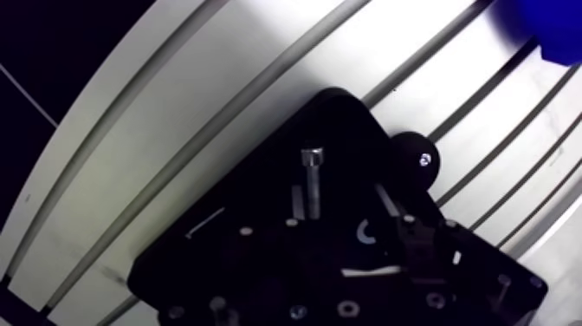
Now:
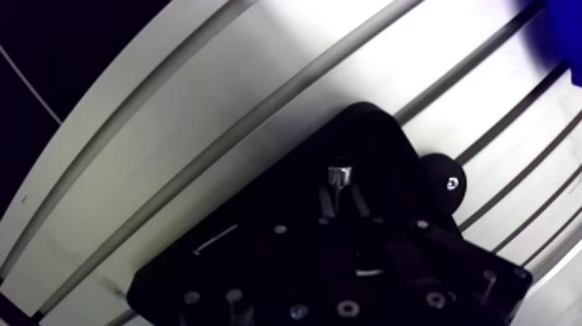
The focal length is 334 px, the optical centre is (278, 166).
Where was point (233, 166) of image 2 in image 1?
[217, 154]
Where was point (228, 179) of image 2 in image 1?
[213, 165]
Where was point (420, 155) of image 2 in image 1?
[391, 135]
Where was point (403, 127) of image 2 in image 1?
[371, 109]
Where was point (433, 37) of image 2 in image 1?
[397, 22]
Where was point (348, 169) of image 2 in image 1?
[320, 150]
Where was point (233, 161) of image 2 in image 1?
[216, 149]
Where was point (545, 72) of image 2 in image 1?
[514, 49]
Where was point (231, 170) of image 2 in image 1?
[215, 157]
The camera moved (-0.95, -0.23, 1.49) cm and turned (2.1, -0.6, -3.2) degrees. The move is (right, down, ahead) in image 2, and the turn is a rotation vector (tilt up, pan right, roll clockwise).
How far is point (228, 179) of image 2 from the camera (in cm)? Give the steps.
In image 1: (213, 165)
Lens distortion: small
With the camera's turn undone = (213, 165) rotated by (-2.1, 0.6, 3.2) degrees = (216, 174)
Disparity in x = 216 - 228 = -12 px
Pixels from centre = 216 - 278 = -62 px
Depth = (focal length · move right - pixels from centre · move ahead) / disparity = (334 · (-0.95) - (-62) · 1.49) / (-12) = (-317.3 - (-92.38)) / (-12) = -224.92 / (-12) = 18.7 cm
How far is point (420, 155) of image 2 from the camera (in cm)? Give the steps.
In image 1: (391, 135)
Lens distortion: too large to triangulate
Depth ≈ 18.3 cm
